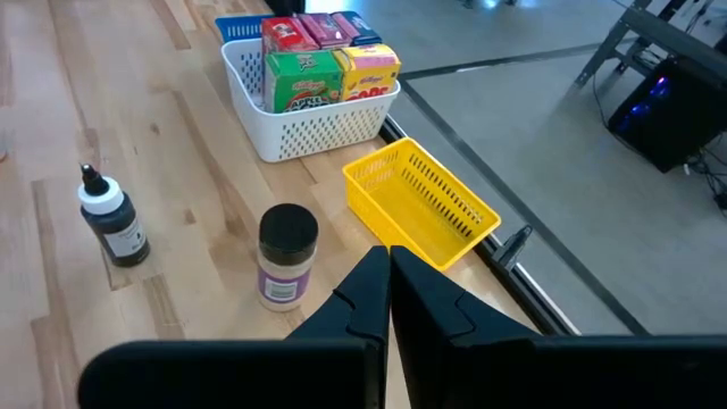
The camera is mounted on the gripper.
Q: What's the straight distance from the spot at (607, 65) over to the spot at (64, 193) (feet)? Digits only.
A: 11.7
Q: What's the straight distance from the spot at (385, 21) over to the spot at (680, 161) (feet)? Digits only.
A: 6.6
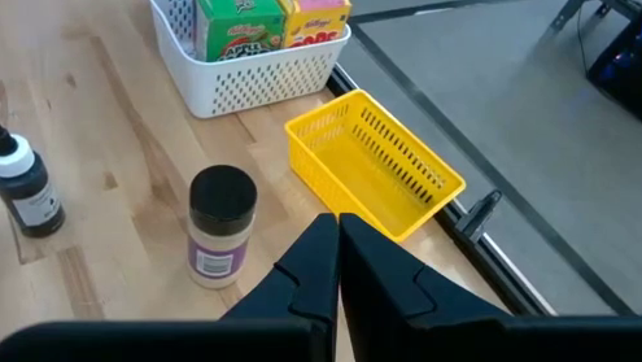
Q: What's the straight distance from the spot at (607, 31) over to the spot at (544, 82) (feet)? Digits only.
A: 3.2
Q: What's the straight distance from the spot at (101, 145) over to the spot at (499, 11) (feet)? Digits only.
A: 9.1
